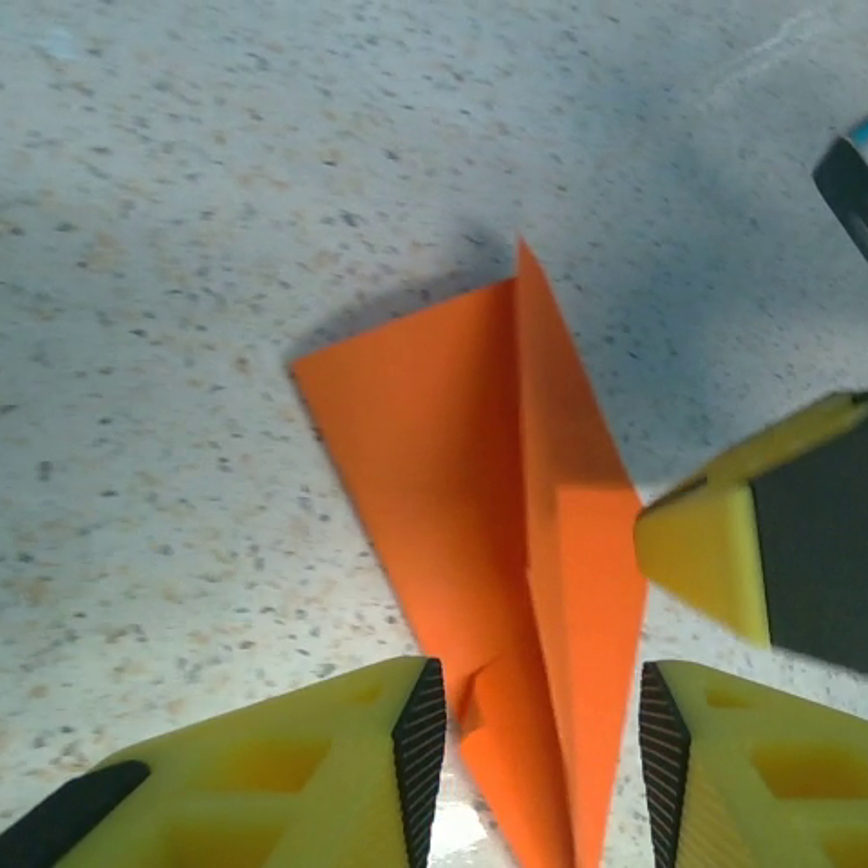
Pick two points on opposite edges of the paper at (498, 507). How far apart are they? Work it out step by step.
Physical size ≈ 15.4 cm
Edges: (413, 313), (616, 772)
Apparent size = √((616 − 413)² + (772 − 313)²) = 502 px
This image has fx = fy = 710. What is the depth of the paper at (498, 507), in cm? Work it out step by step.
Distance = focal length × physical size ÷ apparent size = 710 × 15.4 ÷ 502 = 21.8 cm
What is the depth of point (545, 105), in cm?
24.3
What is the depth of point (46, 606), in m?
0.14
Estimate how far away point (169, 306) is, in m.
0.16
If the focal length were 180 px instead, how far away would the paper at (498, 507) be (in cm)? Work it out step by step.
Distance = focal length × physical size ÷ apparent size = 180 × 15.4 ÷ 502 = 5.5 cm
